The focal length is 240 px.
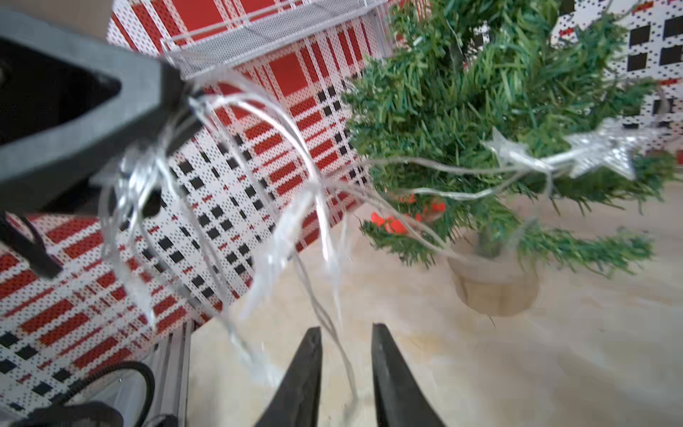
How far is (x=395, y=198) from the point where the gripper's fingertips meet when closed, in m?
0.15

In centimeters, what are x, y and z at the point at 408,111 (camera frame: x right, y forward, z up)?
(5.1, 18.8, 7.2)

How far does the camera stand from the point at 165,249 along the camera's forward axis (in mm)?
487

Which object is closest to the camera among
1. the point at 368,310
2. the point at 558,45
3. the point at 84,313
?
the point at 558,45

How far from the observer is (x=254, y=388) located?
33.2 cm

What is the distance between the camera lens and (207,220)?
0.52 metres

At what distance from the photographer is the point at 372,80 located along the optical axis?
0.649ft

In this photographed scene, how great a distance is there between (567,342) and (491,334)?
6.4cm

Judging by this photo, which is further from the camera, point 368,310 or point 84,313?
point 84,313

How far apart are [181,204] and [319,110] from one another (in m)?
0.37

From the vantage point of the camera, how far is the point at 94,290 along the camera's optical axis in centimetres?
44.1

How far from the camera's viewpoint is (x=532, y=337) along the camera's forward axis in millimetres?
249

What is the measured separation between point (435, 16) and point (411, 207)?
144 millimetres

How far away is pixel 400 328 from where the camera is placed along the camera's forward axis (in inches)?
12.47

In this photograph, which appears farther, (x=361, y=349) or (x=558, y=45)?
(x=361, y=349)

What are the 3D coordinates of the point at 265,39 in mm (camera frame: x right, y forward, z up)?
(-155, 476, 316)

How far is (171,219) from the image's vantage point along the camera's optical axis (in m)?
0.48

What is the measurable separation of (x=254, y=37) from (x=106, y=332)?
0.61 m

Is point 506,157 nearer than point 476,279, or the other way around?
point 506,157

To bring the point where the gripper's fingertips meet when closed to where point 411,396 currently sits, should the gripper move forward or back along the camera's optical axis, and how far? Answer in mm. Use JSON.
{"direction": "back", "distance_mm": 34}

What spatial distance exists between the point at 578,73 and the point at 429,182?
0.371 ft

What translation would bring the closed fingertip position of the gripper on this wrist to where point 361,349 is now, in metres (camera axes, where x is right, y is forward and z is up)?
(0.022, 0.220, -0.121)

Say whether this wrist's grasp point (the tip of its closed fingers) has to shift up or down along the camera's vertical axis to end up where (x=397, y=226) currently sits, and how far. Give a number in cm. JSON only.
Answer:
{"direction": "up", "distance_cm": 3.5}

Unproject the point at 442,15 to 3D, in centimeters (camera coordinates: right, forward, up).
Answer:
(7.3, 17.7, 13.4)

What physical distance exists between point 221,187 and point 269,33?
309 mm

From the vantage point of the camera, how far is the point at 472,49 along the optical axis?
0.19 metres

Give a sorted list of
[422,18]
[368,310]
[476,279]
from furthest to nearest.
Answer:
[368,310], [476,279], [422,18]
